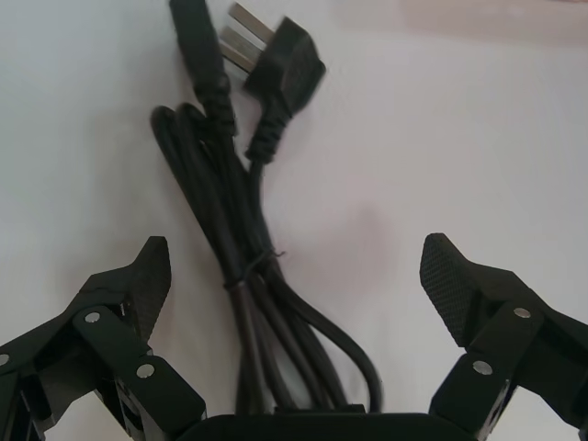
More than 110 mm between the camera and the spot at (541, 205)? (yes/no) yes
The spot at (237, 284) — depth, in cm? Estimated at 16.1 cm.
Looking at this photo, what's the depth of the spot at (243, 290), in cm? Roughly 16.2 cm from the viewpoint.
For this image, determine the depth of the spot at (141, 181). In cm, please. 16.6 cm or so.
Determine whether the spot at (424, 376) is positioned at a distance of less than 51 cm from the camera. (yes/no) yes
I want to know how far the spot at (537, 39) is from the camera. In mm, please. Maybe 270 mm.
